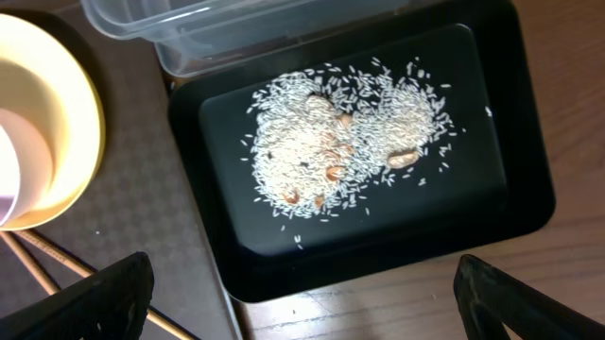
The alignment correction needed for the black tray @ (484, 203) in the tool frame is 16.6 centimeters to the right and 7.2 centimeters down.
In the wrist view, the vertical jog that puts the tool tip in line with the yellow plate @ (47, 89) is 2.2 centimeters up.
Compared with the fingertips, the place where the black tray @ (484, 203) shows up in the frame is higher.
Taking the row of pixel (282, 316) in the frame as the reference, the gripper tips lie above it.
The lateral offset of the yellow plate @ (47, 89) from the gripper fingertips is 22.9 centimeters to the left.
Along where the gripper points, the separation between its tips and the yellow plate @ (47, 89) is 20.6 centimeters.
